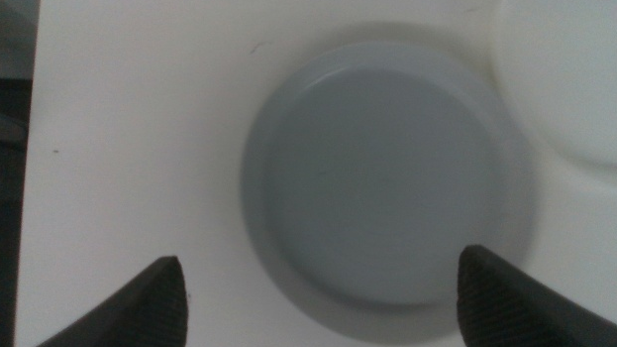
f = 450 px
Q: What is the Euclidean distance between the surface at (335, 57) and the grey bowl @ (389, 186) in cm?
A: It's about 9.2 cm.
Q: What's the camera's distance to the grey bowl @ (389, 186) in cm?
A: Its depth is about 29.3 cm.
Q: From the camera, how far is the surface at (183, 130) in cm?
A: Its depth is about 28.9 cm.
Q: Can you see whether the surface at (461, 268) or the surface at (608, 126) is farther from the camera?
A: Probably the surface at (608, 126).
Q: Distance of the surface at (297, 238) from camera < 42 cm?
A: Yes.
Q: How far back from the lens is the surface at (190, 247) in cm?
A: Around 27.9 cm.
